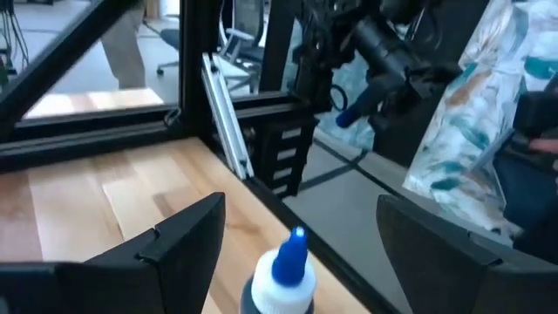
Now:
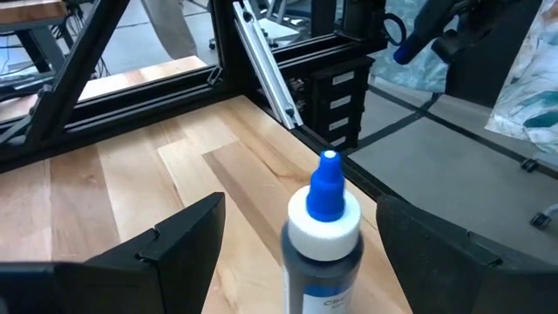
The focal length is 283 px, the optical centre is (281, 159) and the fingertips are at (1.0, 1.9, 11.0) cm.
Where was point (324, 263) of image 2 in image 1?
out of view
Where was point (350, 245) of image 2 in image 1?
[304, 309]
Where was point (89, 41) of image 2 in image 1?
[50, 65]
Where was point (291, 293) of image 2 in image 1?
out of view
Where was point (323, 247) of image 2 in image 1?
[283, 310]
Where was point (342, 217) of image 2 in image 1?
[300, 285]
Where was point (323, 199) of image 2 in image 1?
[288, 268]
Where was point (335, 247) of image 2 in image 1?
[293, 310]
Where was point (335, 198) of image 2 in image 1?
[298, 269]
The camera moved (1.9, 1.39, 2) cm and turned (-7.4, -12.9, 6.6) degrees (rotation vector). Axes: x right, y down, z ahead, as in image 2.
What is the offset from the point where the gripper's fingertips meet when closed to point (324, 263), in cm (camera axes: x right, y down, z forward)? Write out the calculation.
In image 1: out of view, so can't triangulate
Estimated depth ≈ 10.6 cm
Right of the camera = (x − centre x) × depth ÷ focal length = (324 − 281) × 10.6 ÷ 283 = 1.6 cm
Down from the camera = (y − centre y) × depth ÷ focal length = (263 − 159) × 10.6 ÷ 283 = 3.9 cm
From the fingertips = (right, down, depth) − fingertips = (1.6, 3.9, 10.6) − (1.0, 1.9, 11.0) = (0.6, 2.0, -0.4) cm
Would the fingertips close on that exact spot? maybe
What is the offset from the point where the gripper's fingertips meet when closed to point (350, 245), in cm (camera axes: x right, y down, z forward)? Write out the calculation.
In image 1: (304, 309)
Lens distortion: small
Corrected for the turn = (304, 309) rotated by (7.4, 12.9, -6.6) degrees = (382, 264)
Parallax in x = 382 − 350 = 32 px
Pixels from centre = 382 − 281 = 101 px
Depth = (focal length × move right − pixels from centre × move ahead) ÷ parallax = (283 × 1.9 − 101 × 2) ÷ 32 = (537.7 − 202) ÷ 32 = 335.7 ÷ 32 = 10.5 cm
Right of the camera = (x − centre x) × depth ÷ focal length = (350 − 281) × 10.5 ÷ 283 = 2.6 cm
Down from the camera = (y − centre y) × depth ÷ focal length = (245 − 159) × 10.5 ÷ 283 = 3.2 cm
From the fingertips = (right, down, depth) − fingertips = (2.6, 3.2, 10.5) − (1.0, 1.9, 11.0) = (1.6, 1.3, -0.5) cm
Would the fingertips close on that exact spot? maybe
